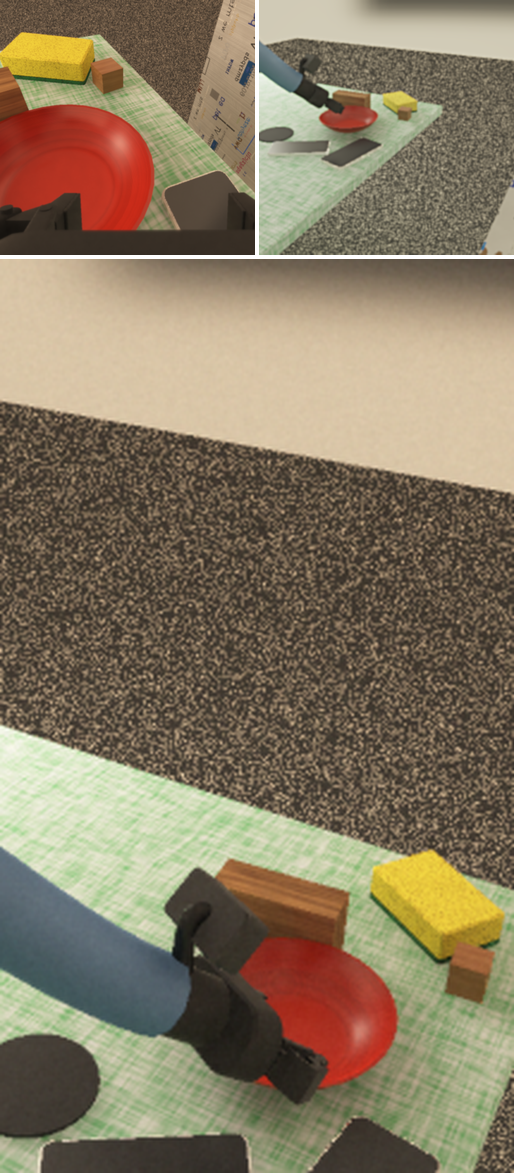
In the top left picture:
Input: What's the depth of the bowl @ (68, 163) in this frame?
[a] 23 cm
[b] 12 cm
[c] 3 cm
[d] 6 cm
Output: a
Input: Is the sponge @ (49, 58) still farther away than 10 cm along the line the tool tip is pointing?
[a] Yes
[b] No
Output: a
Input: How far is the block @ (107, 75) laterally from where the fingertips are?
[a] 6 cm left
[b] 6 cm right
Output: a
Input: Are you pointing at the bowl @ (68, 163) closely enough that the miss is under 5 cm?
[a] Yes
[b] No
Output: b
Input: I'd like to know the vertical offset, gripper frame, from my fingers' line to the block @ (107, 75).
[a] 8 cm up
[b] 8 cm down
Output: a
Input: Where do I need to move, side to side and up and down, to be pointing at the sponge @ (49, 58)?
[a] 14 cm left and 10 cm down
[b] 14 cm left and 10 cm up
[c] 14 cm right and 10 cm down
[d] 14 cm right and 10 cm up
Output: b
Input: if the hand moves 50 cm straight ahead, does it still fall short of the block @ (107, 75)
[a] No
[b] Yes
Output: a
